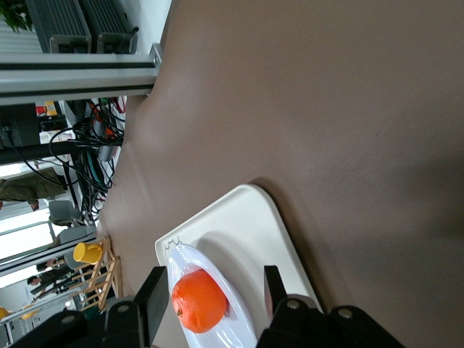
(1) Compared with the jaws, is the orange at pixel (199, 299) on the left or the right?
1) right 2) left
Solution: 2)
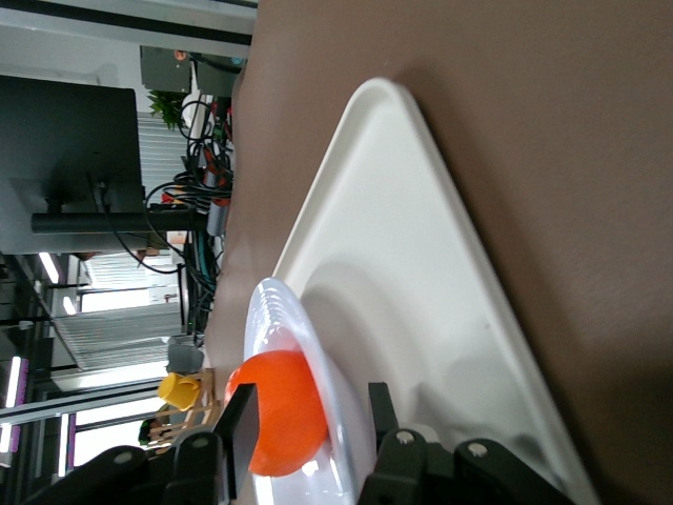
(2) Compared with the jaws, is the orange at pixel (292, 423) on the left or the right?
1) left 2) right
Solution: 1)
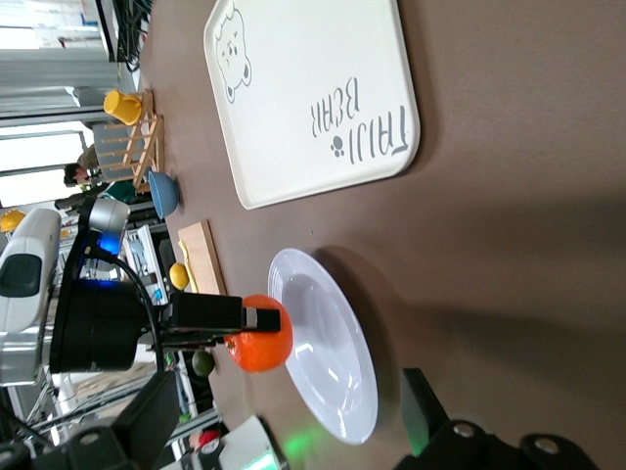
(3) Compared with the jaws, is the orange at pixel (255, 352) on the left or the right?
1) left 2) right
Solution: 1)
